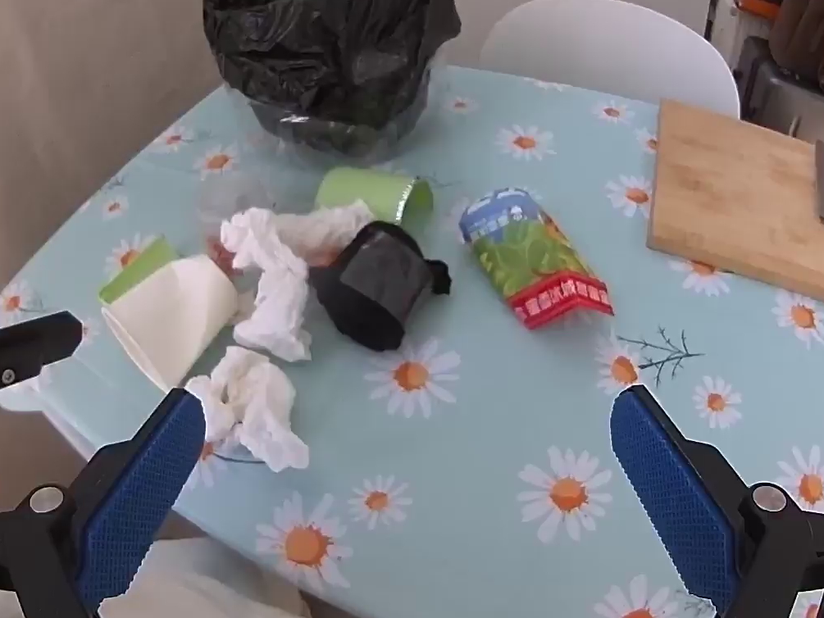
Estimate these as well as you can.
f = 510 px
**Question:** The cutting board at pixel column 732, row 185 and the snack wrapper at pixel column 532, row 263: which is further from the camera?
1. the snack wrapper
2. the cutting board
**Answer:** 2.

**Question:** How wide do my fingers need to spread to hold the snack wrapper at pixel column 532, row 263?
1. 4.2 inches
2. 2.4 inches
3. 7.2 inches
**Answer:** 2.

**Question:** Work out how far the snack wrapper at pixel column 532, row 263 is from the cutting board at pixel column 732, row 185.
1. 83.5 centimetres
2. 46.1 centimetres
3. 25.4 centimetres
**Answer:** 3.

